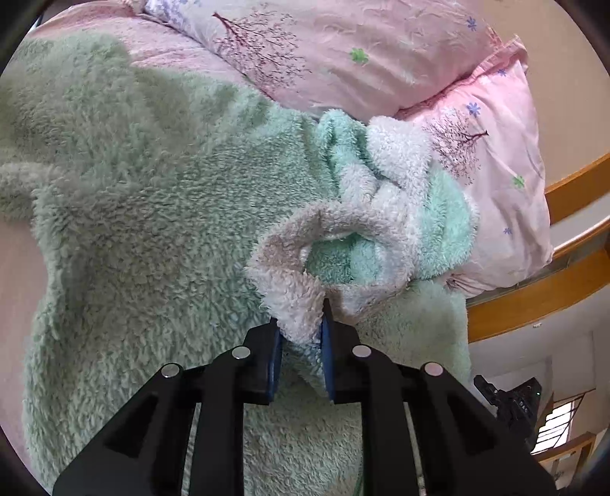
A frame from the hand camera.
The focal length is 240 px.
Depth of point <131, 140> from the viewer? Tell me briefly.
88 mm from the camera.

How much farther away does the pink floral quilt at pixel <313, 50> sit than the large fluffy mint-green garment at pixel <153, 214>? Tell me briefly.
By about 96 mm.

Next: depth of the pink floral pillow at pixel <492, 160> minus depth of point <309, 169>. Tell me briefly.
It's 53 mm deeper.

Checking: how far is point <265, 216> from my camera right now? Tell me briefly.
Looks like 150 mm.

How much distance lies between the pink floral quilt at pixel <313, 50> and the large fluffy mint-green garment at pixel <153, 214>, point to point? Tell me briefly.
Best guess: 240 mm.

